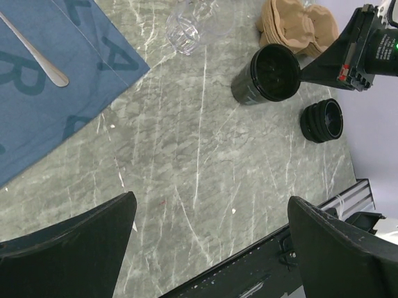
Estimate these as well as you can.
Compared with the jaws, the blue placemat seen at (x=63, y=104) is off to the left.
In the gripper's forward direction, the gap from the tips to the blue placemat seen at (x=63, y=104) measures 19.5 cm.
